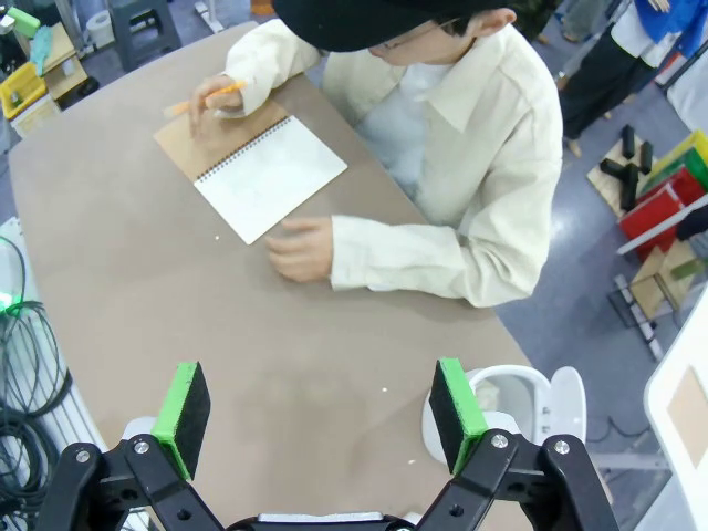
How far is point column 240, row 509 from where the picture was taken (inches)?
Answer:
around 18.1 inches
Between point column 326, row 384 and point column 592, row 87, which is at greater depth?
Answer:
point column 592, row 87
Point column 289, row 183: more than 48 inches from the lens or not? Yes or no?
Answer:
no
Point column 467, row 246 — depth (inches)?
Answer:
around 22.2 inches
Need depth of point column 323, row 474 from the camera. I need it in inches.
Answer:
around 19.3 inches
